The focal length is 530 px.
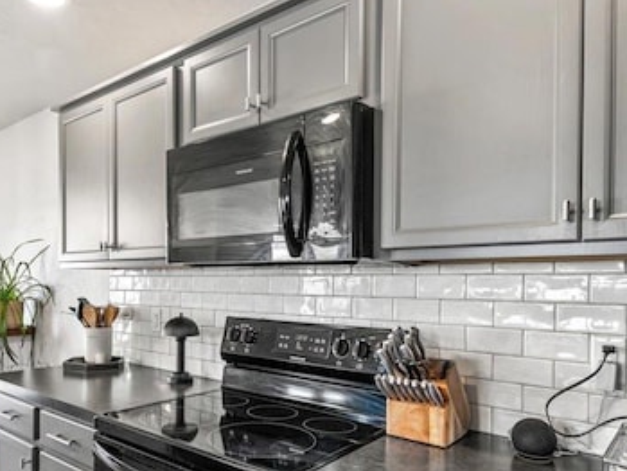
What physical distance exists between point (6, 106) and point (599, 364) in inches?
134

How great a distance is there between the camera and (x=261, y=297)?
2.14 metres

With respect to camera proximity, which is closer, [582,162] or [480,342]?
[582,162]

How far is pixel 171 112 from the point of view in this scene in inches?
80.4

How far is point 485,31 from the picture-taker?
55.3 inches

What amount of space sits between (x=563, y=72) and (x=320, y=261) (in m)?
0.72

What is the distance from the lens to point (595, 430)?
144cm

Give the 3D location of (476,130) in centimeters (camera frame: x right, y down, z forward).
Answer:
(39, -25, 139)

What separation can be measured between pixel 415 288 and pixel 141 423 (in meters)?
0.97

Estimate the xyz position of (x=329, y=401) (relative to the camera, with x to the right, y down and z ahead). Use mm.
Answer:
(48, 564, 1766)

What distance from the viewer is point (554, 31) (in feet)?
4.30

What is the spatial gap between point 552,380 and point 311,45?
1.18 metres

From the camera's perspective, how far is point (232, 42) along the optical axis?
6.19 feet

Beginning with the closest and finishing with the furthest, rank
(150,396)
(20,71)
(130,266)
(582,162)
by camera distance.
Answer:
(582,162)
(150,396)
(130,266)
(20,71)

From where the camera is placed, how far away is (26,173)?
345 centimetres

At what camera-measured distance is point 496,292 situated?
1.61 metres

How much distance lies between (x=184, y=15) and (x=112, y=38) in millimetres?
403

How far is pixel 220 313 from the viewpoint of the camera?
228 cm

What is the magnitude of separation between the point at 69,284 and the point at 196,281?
1192 millimetres

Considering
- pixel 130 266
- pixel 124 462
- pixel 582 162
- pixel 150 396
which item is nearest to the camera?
pixel 582 162

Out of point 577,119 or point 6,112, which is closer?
point 577,119

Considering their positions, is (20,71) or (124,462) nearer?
(124,462)

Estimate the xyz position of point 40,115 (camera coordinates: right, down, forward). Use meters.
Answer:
(-1.82, -0.79, 3.36)
